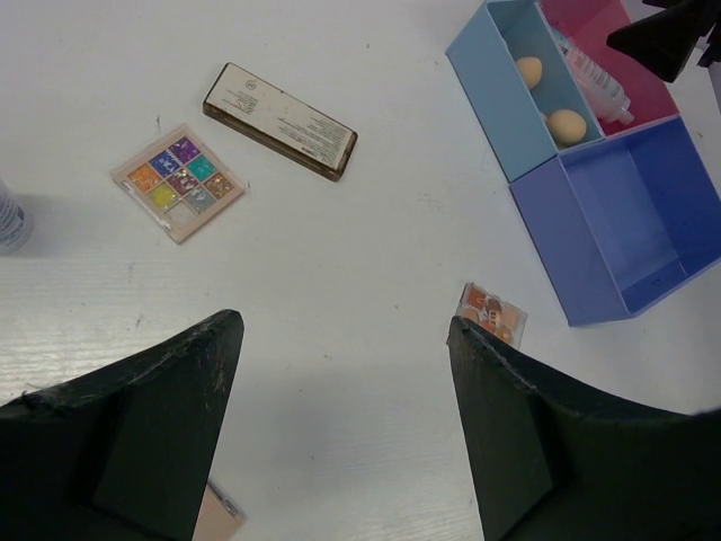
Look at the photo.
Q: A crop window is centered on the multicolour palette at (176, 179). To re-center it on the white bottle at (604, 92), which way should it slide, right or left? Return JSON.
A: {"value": "right"}
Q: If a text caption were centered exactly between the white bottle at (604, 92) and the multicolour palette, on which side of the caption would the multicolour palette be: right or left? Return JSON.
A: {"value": "left"}
